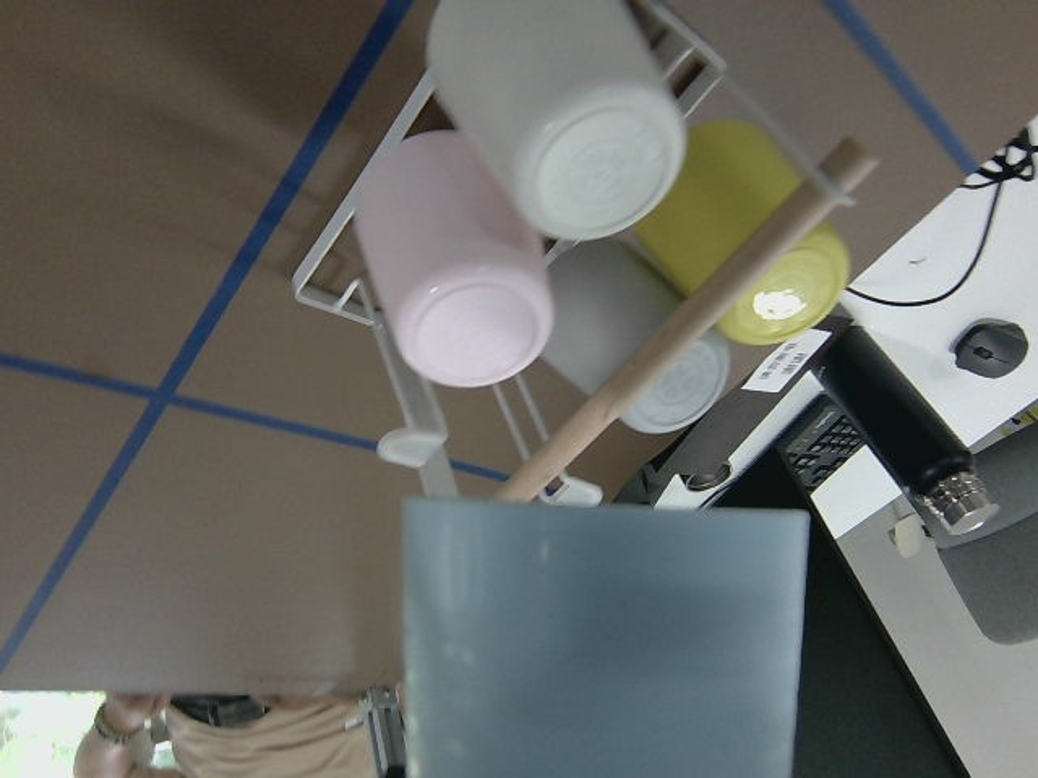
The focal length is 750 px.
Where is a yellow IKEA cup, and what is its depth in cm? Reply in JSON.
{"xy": [733, 179], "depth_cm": 30.6}
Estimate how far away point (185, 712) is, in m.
1.262
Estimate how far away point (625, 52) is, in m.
0.219
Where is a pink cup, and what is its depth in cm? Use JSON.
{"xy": [456, 263], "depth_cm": 24.7}
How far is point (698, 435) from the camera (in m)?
0.736
